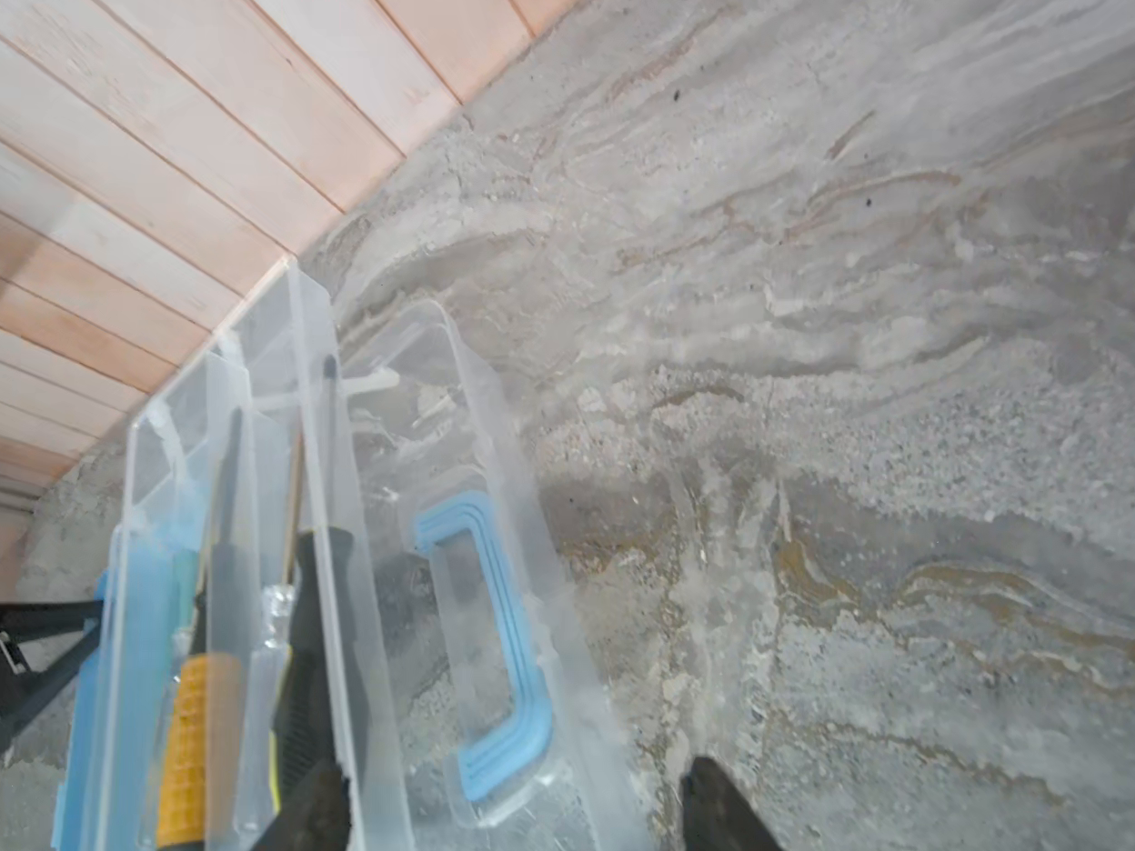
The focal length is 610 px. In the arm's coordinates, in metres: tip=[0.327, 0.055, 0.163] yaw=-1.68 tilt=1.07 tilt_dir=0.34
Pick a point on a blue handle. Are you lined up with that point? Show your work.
Blue handle: at (517, 740)
Going straight down, the gripper lands at: (780, 774)
Offset right in the picture ≈ -0.104 m
Offset up in the picture ≈ 0.012 m
Picture right, in the arm's axes = (cos(yaw), sin(yaw)) = (cos(-1.68), sin(-1.68)) = (-0.109, -0.994)
Picture up, in the arm's axes = (-sin(yaw), cos(yaw)) = (0.994, -0.109)
Move = offset right * picture right + offset up * picture up = -0.104 * (-0.109, -0.994) + 0.012 * (0.994, -0.109) = (0.023, 0.102) m
Target = tip + move = (0.327, 0.055) + (0.023, 0.102) = (0.350, 0.157) m
Length of the move = sqrt(0.023^2 + 0.102^2) = 0.105 m
Lined up (within 0.02 m)? 0.105 >= 0.02, so no
